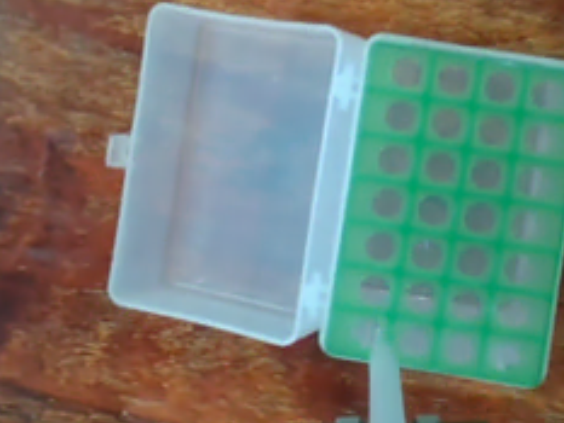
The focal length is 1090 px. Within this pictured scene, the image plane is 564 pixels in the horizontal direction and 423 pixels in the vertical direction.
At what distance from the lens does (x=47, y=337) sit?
566 millimetres

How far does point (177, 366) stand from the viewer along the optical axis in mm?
561

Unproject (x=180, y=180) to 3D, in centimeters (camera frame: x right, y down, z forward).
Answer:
(-4.5, -1.4, 49.8)

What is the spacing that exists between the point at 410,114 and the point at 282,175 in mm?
118

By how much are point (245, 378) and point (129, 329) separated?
0.062m

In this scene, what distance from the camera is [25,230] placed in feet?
1.841

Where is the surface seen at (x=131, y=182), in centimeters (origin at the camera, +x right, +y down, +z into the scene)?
(-6.2, -1.2, 46.7)

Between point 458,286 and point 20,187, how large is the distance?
0.249 m

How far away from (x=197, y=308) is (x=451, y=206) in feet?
0.404

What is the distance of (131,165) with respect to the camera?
46.4 centimetres

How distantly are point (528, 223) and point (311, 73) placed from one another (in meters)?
0.144

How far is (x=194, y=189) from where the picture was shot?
504 mm

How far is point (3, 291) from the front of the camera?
1.855 ft

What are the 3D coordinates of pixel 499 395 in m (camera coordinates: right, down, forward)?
(0.109, 0.092, 0.545)

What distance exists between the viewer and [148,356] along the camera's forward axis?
562 millimetres

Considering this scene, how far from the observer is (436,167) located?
0.405 m

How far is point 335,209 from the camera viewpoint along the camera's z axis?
421mm
